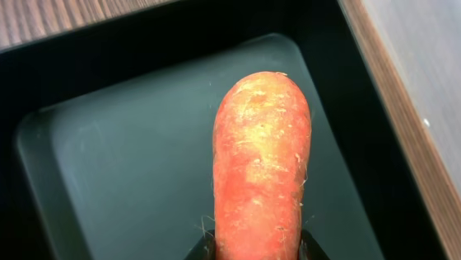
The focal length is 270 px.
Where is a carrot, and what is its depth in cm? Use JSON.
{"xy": [262, 127], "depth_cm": 9.2}
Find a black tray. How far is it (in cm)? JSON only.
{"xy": [109, 148], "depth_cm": 14.7}
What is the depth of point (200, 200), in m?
0.150
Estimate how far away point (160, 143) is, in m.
0.151
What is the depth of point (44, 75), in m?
0.129
